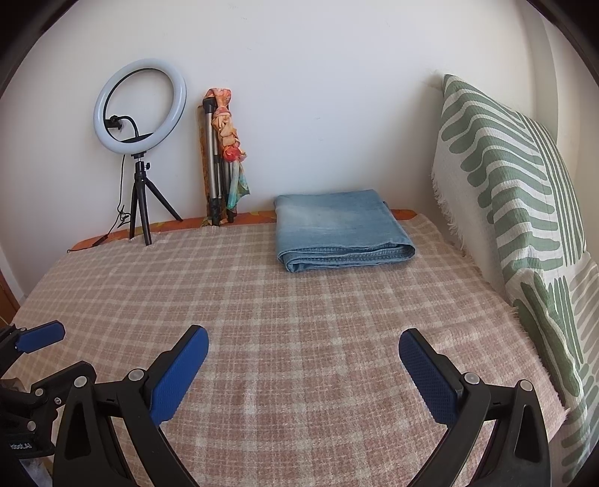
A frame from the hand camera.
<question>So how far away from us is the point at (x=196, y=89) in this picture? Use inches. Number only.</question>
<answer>15.4</answer>
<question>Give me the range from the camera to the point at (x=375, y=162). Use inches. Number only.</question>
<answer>21.0</answer>
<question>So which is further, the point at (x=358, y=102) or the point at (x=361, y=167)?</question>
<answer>point at (x=361, y=167)</answer>
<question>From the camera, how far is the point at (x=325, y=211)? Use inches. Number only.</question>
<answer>18.6</answer>
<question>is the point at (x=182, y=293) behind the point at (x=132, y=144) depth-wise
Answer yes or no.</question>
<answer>No</answer>
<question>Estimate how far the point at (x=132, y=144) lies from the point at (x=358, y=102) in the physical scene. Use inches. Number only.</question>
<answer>21.3</answer>
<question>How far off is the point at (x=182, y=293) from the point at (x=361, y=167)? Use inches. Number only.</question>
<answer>19.4</answer>
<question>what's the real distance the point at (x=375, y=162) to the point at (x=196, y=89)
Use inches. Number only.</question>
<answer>19.0</answer>
